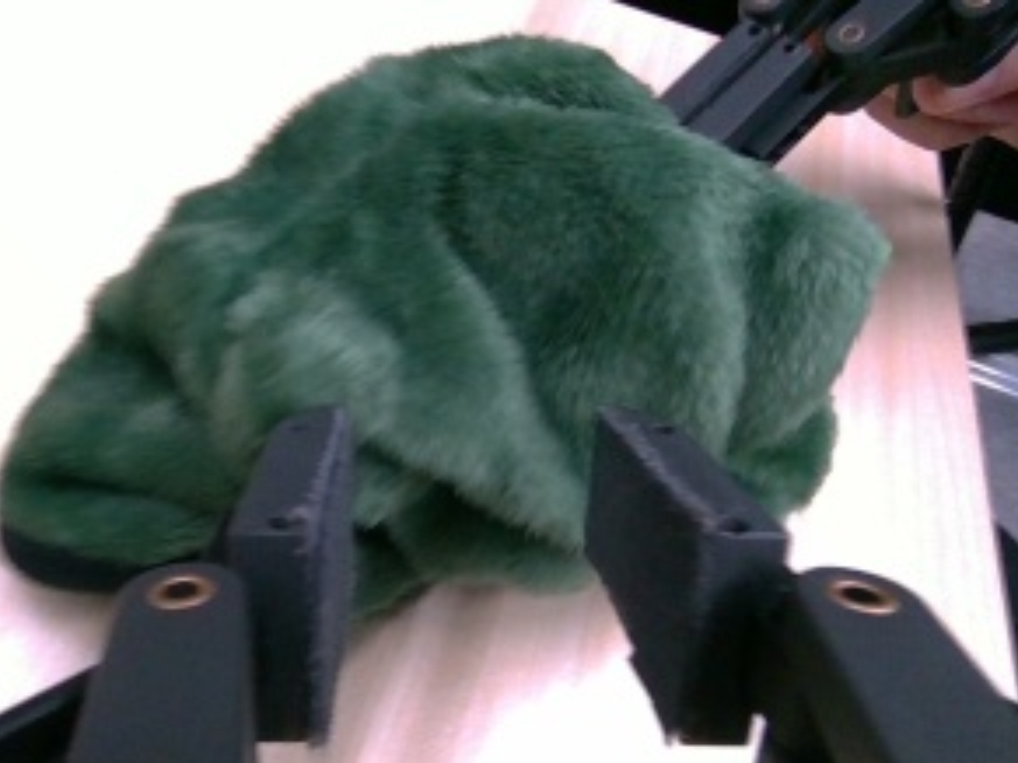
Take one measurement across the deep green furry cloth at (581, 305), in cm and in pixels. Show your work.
Actual span ~ 16.4 cm
Edges: (53, 374), (878, 267)
Apparent span = sqrt((878 - 53)**2 + (374 - 267)**2) = 832 px
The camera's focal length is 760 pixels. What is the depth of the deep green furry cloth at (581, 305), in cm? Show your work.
Depth = focal length * actual span / apparent span = 760 * 16.4 / 832 = 15.0 cm
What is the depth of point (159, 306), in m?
0.149
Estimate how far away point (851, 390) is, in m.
0.230
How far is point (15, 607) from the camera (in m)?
0.156
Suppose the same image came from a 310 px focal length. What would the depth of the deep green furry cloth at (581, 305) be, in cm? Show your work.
Depth = focal length * actual span / apparent span = 310 * 16.4 / 832 = 6.1 cm
